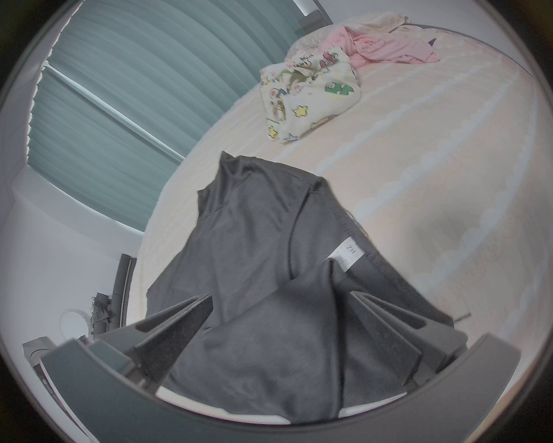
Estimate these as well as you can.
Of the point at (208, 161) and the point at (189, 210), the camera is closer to the point at (189, 210).
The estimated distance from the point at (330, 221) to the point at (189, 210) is 399 millimetres.
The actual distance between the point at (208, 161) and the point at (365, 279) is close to 583 millimetres.
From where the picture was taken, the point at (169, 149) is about 1264 millimetres away.
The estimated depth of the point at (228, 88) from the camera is 1016 millimetres.
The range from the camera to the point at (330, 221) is 137 millimetres.
